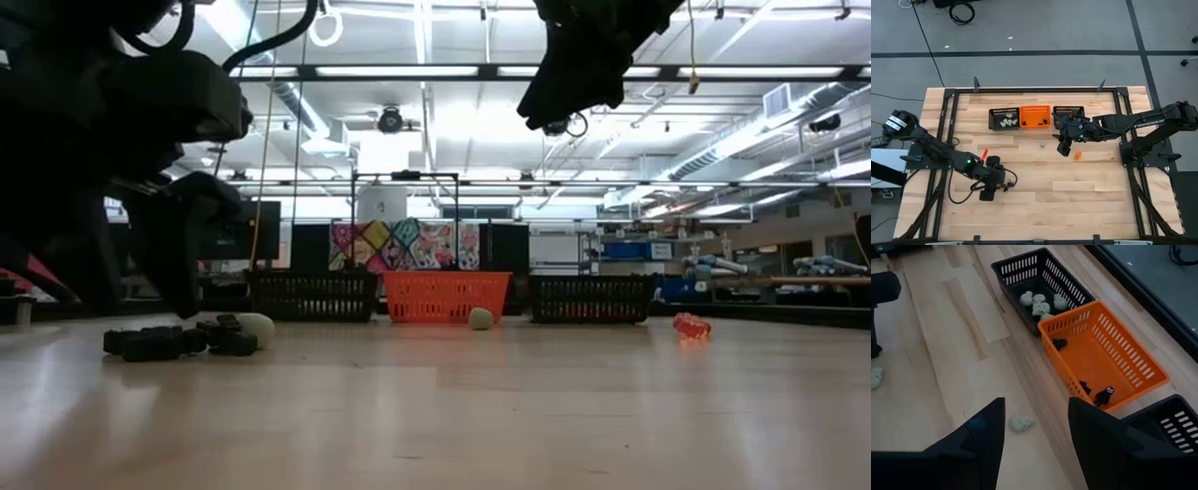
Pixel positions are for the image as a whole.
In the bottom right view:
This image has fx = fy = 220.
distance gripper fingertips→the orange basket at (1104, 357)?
Looks like 285 mm.
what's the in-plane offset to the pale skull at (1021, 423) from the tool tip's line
1 mm to the left and 120 mm down should do it.
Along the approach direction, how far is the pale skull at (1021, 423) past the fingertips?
About 160 mm along the axis.
